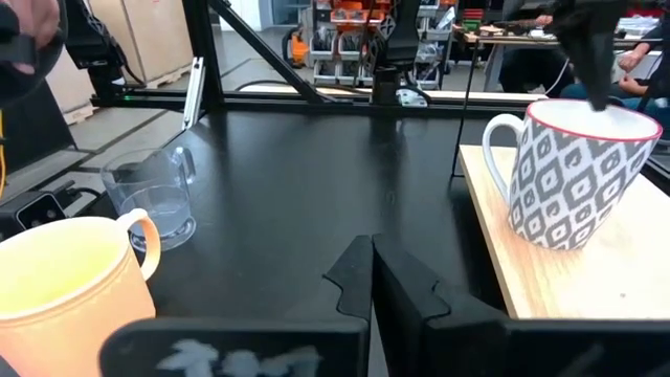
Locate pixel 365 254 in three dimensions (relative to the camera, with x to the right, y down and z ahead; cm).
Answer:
(0.8, 1.7, 8.8)

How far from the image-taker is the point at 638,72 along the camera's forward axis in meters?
1.742

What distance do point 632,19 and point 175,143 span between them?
2.613 metres

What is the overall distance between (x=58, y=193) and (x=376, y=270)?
16.53 inches

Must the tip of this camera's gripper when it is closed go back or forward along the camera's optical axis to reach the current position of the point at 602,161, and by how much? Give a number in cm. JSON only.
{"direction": "forward", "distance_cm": 11.8}

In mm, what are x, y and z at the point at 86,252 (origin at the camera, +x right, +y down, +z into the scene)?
(-177, 44, 239)

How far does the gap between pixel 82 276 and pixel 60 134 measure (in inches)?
96.87

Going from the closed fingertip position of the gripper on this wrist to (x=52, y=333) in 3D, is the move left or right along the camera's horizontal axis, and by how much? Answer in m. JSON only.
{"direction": "left", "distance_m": 0.166}

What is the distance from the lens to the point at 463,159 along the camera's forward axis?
1.361 ft

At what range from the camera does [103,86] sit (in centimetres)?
69.0

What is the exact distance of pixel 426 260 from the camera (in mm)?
338

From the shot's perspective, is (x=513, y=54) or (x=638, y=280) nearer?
(x=638, y=280)

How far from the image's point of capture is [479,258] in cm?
34.1

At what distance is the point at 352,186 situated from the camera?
0.450m

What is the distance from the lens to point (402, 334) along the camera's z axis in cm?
7.2

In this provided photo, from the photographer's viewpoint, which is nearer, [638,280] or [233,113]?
[638,280]

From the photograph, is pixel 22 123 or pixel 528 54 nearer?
pixel 22 123

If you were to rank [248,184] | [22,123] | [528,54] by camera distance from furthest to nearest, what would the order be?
[528,54] > [22,123] > [248,184]

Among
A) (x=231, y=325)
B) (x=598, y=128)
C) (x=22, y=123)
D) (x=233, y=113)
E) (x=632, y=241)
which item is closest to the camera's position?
(x=231, y=325)

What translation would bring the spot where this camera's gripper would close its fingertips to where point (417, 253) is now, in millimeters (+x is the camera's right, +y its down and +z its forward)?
(71, 45, 237)

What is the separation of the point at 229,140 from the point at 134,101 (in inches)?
11.49

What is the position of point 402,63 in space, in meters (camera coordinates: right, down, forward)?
(0.120, -0.231, 0.619)

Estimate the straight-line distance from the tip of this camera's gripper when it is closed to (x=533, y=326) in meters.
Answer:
0.074

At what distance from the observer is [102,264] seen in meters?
0.241

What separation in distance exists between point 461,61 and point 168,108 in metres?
3.047

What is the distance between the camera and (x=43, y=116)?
2.004 m

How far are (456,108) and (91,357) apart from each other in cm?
63.3
